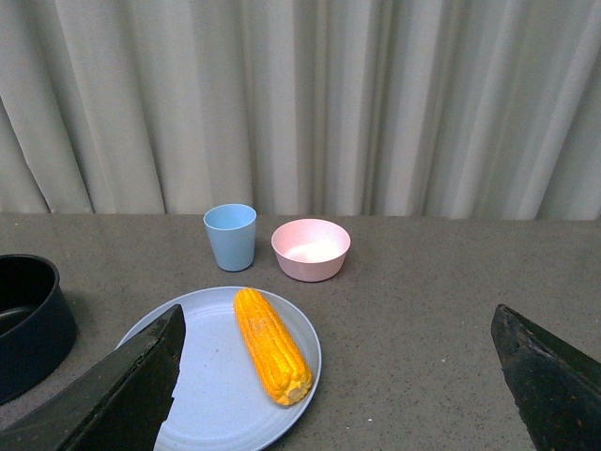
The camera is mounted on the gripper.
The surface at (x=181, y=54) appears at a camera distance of 583mm.
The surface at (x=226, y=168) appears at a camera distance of 684mm.
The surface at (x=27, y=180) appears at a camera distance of 707mm.
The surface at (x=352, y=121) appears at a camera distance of 654mm.
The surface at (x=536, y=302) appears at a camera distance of 512mm.
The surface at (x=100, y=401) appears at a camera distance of 65mm.
